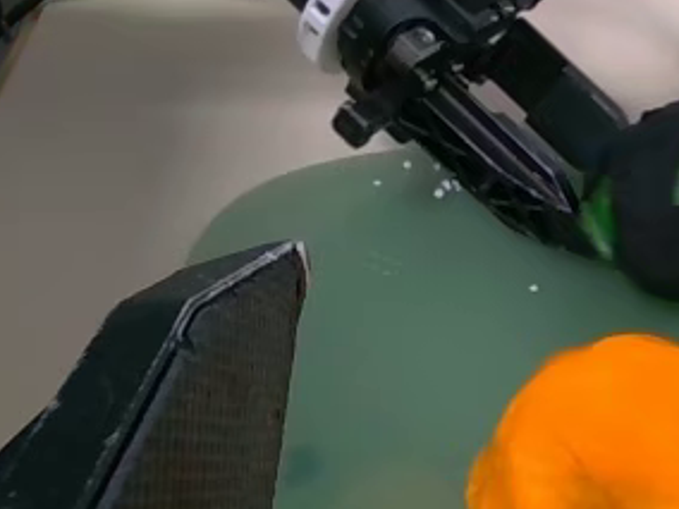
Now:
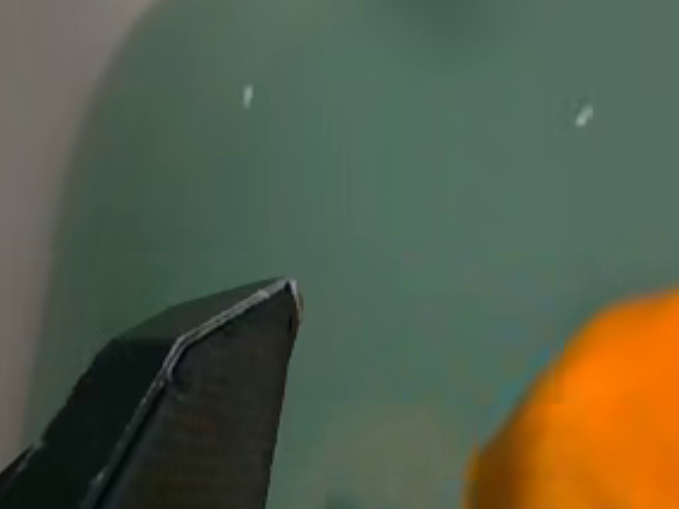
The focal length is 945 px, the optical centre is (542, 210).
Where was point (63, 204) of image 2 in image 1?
hidden
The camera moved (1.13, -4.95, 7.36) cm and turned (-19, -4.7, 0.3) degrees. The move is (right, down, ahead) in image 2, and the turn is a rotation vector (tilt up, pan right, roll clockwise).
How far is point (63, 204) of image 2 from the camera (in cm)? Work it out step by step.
Match in image 1: hidden, so can't triangulate
Depth ≈ 19.3 cm
